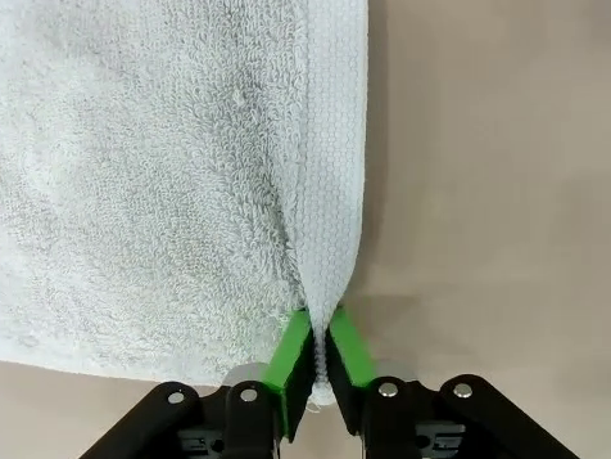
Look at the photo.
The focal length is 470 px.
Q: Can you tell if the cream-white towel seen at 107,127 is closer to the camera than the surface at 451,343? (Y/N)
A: Y.
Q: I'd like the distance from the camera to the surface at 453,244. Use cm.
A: Approximately 14.1 cm.
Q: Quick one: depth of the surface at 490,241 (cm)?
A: Approximately 13.9 cm.
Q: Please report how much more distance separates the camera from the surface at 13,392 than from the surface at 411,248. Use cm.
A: Approximately 3.9 cm.
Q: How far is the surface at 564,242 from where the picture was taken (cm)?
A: Approximately 13.8 cm.
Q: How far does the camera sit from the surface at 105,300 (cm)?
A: Approximately 15.4 cm.
